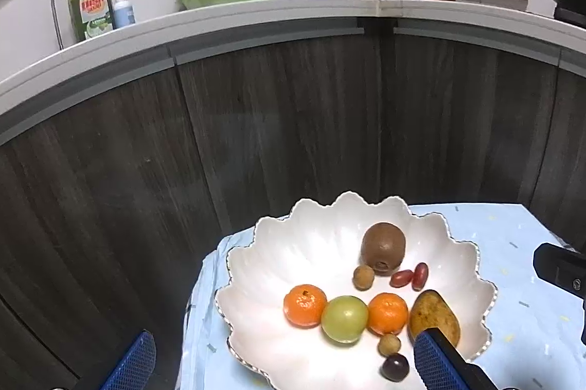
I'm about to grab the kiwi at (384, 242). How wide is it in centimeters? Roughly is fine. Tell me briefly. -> Probably around 5 centimeters.
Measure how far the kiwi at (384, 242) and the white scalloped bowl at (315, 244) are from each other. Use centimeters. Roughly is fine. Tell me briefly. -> They're about 9 centimeters apart.
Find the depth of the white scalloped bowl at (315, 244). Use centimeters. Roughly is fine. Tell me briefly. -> It's roughly 41 centimeters from the lens.
